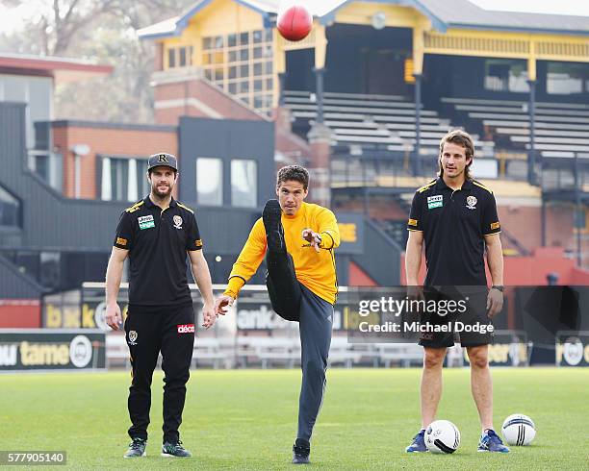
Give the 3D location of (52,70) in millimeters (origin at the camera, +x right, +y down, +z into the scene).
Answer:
(-7915, -5397, 51125)

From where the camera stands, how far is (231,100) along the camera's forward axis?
56.5 metres

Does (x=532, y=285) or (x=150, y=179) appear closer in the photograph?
(x=150, y=179)

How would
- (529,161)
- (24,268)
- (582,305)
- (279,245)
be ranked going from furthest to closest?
(529,161) → (24,268) → (582,305) → (279,245)

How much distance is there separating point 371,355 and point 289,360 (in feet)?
8.47

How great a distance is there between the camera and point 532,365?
37594 mm

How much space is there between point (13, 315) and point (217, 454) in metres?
32.2

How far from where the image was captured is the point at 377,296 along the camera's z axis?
37781mm

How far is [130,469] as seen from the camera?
33.4ft

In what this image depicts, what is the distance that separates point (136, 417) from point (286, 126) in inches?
1805

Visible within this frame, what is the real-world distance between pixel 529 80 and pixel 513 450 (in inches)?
1948

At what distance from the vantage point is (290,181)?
10.5 metres

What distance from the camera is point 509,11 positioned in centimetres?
6169

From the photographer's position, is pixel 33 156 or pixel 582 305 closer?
pixel 582 305

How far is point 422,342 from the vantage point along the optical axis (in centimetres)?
1134

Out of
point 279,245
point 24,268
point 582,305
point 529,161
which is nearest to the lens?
point 279,245

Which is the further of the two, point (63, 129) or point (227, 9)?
point (227, 9)

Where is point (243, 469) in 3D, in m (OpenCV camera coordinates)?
(-0.34, 1.53, 10.20)

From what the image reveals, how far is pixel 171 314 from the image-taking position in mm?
11289

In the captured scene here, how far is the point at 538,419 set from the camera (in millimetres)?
16234

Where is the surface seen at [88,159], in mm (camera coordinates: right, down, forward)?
(-6441, -2387, 48781)

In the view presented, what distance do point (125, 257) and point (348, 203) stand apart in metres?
45.0

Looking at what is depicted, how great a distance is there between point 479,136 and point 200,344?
2698cm
